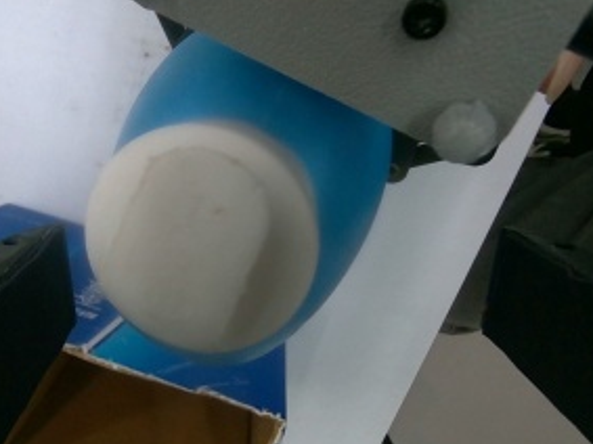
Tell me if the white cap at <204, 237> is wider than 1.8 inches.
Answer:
no
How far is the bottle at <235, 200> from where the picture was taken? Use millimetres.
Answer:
approximately 47 millimetres
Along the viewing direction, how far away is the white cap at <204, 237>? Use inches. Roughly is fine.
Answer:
approximately 2 inches
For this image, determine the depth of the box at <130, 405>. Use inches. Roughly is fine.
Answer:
approximately 13 inches
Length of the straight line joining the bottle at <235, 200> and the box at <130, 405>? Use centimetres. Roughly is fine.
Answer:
approximately 33 centimetres
